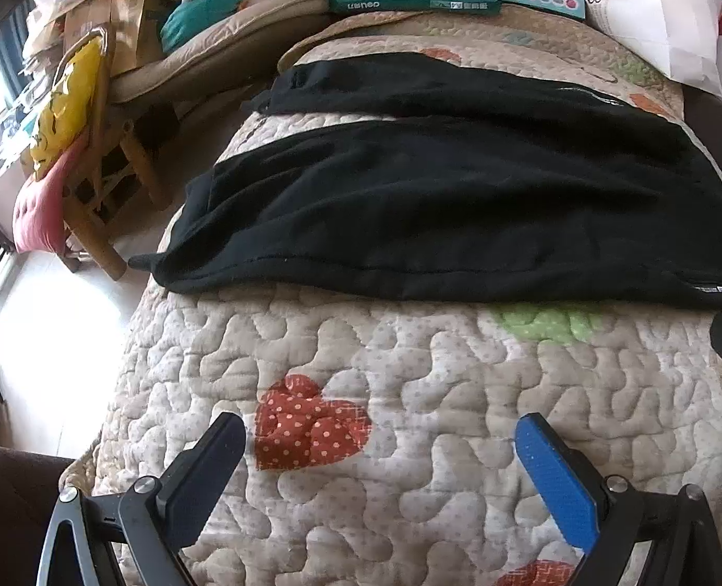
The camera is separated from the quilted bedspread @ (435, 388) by 11.8 cm.
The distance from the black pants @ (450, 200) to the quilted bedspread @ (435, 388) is 9.6 cm.
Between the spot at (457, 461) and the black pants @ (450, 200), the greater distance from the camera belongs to the black pants @ (450, 200).
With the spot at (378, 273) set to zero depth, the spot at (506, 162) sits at 4.0 cm.
